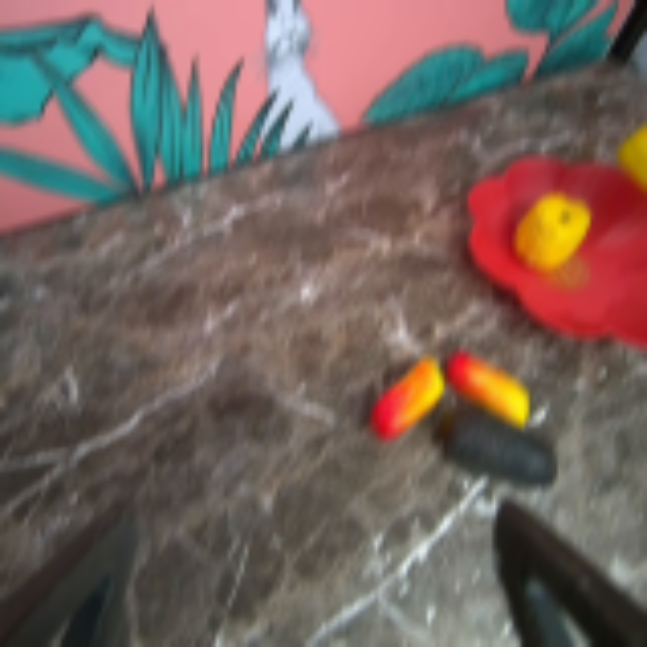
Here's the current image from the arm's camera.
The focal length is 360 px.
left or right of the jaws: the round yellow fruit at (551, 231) The round yellow fruit at (551, 231)? right.
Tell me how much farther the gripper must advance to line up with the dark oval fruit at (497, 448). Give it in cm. Roughly 15.4 cm ahead of the tips.
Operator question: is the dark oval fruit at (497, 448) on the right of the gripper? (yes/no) yes
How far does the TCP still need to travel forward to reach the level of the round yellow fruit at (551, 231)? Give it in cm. Estimated 31.6 cm.
